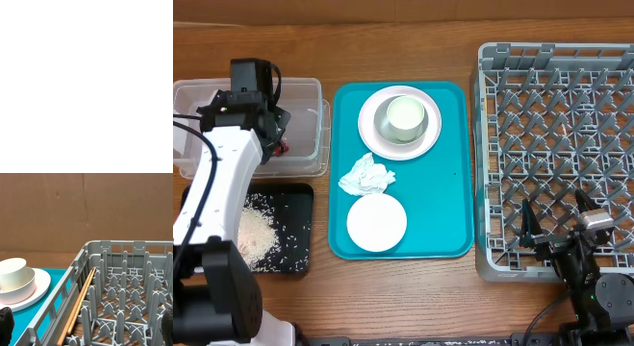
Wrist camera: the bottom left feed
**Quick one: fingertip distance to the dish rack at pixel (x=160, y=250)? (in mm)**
~415mm.

